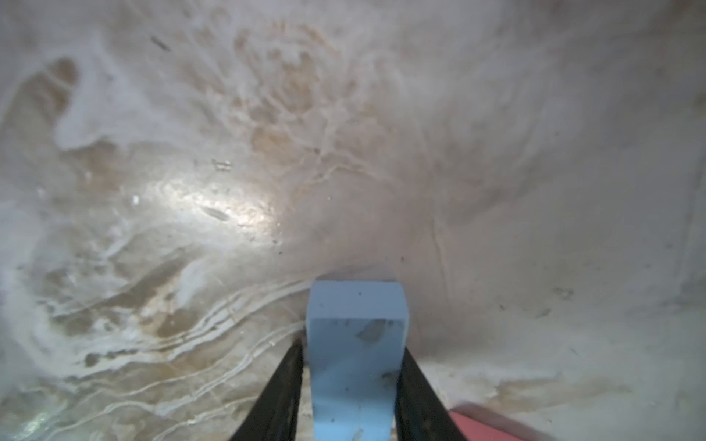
sensor-to-pixel <260, 221> distance ... 2.8 inches
foreground pick, pixel <74, 259> vs pixel <303, 390> ... pixel <74, 259>
lens-to-light blue brick at pixel <357, 305> distance ... 2.9 inches
